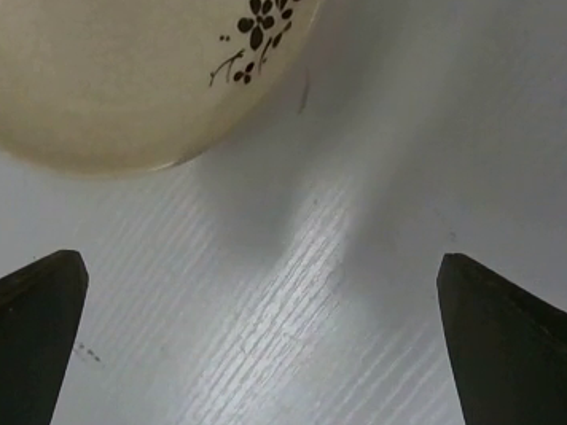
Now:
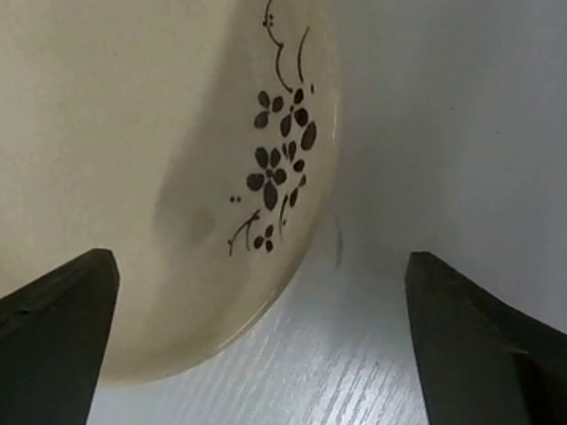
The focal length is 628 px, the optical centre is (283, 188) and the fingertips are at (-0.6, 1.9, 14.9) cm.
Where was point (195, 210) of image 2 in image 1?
[186, 43]
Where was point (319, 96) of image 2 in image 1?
out of view
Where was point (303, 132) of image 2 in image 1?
out of view
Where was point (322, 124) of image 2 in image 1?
out of view
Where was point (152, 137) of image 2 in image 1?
out of view
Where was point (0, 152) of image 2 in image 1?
out of view
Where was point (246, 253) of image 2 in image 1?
[224, 85]
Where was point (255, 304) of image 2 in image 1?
[225, 125]
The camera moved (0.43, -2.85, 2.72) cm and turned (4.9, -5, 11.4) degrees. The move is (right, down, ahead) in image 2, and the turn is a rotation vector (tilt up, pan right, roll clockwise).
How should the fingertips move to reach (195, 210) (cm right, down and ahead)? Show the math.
In image 1: (186, 43)
Lens distortion: small
With the camera's turn undone = (186, 43) rotated by (-4.9, 5, -11.4) degrees = (221, 116)
Disparity in y = 116 - 210 = -94 px
Pixels from centre = 116 - 188 = -72 px
Depth = (focal length × move down - pixels from centre × move ahead) / disparity = (628 × (-2.85) - (-72) × 2.72) / (-94) = (-1789.8 - (-195.84)) / (-94) = -1593.96 / (-94) = 17.0 cm
Right of the camera = (x - centre x) × depth / focal length = (195 - 283) × 17.0 / 628 = -2.4 cm
Down from the camera = (y - centre y) × depth / focal length = (210 - 188) × 17.0 / 628 = 0.6 cm
From the fingertips = (right, down, depth) - fingertips = (-2.4, 0.6, 17.0) - (-0.6, 1.9, 14.9) = (-1.8, -1.3, 2.1) cm
Would the fingertips close on that exact spot? no
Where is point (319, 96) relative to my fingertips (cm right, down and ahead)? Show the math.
In image 1: out of view, so can't triangulate
Depth by eye ≈ 14.0 cm
Right of the camera = (x - centre x) × depth / focal length = (319 - 283) × 14.0 / 628 = 0.8 cm
Down from the camera = (y - centre y) × depth / focal length = (96 - 188) × 14.0 / 628 = -2.1 cm
From the fingertips = (right, down, depth) - fingertips = (0.8, -2.1, 14.0) - (-0.6, 1.9, 14.9) = (1.4, -4.0, -0.9) cm
Would the fingertips close on that exact spot? no
